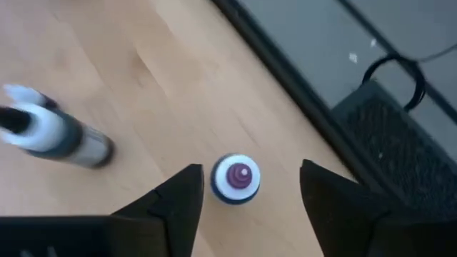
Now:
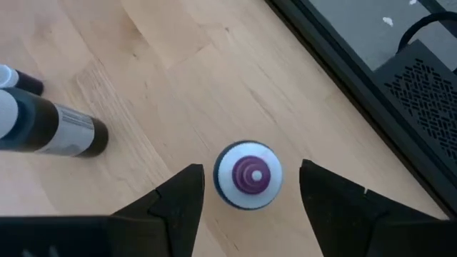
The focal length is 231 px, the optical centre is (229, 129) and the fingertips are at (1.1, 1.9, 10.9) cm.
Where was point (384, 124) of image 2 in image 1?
[339, 145]
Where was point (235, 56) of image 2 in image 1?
[226, 90]
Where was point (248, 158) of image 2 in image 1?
[237, 165]
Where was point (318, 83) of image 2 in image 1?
[288, 114]
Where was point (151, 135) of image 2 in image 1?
[151, 150]
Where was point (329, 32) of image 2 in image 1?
[300, 77]
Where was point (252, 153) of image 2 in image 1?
[240, 161]
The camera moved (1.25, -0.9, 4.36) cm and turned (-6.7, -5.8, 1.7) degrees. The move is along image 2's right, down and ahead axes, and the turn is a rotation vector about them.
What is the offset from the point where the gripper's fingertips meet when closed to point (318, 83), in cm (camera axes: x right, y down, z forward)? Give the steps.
Same point in image 1: (288, 114)
Lens distortion: small
Without the rotation = (288, 114) rotated by (6.7, 5.8, -1.7) degrees = (314, 83)
Disparity in x = 314 - 318 = -4 px, too small to triangulate
Depth by eye: about 19.8 cm
Right of the camera = (x - centre x) * depth / focal length = (318 - 229) * 19.8 / 231 = 7.6 cm
Down from the camera = (y - centre y) * depth / focal length = (83 - 129) * 19.8 / 231 = -3.9 cm
From the fingertips = (right, down, depth) - fingertips = (7.6, -3.9, 19.8) - (1.1, 1.9, 10.9) = (6.5, -5.8, 8.9) cm
Would the fingertips close on that exact spot? no
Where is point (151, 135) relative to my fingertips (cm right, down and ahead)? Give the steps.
Same point in image 1: (151, 150)
Lens distortion: small
Without the rotation = (151, 150) rotated by (6.7, 5.8, -1.7) degrees = (177, 125)
Disparity in x = 177 - 151 = 26 px
Pixels from centre = 177 - 229 = -52 px
Depth = (focal length * move right - pixels from centre * move ahead) / disparity = (231 * 1.25 - (-52) * 4.36) / 26 = (288.75 - (-226.72)) / 26 = 515.47 / 26 = 19.8 cm
Right of the camera = (x - centre x) * depth / focal length = (151 - 229) * 19.8 / 231 = -6.7 cm
Down from the camera = (y - centre y) * depth / focal length = (135 - 129) * 19.8 / 231 = 0.5 cm
From the fingertips = (right, down, depth) - fingertips = (-6.7, 0.5, 19.8) - (1.1, 1.9, 10.9) = (-7.8, -1.4, 8.9) cm
Would the fingertips close on that exact spot? no
